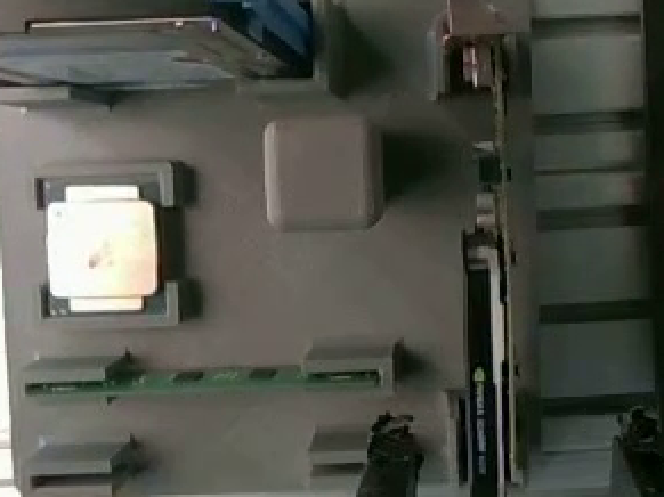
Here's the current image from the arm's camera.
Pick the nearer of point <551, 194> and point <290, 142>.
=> point <290, 142>
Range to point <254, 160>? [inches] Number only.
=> 14.6
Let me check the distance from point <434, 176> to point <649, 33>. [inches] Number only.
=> 4.1
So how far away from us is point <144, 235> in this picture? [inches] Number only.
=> 14.3
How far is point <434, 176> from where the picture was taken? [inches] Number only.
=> 14.3
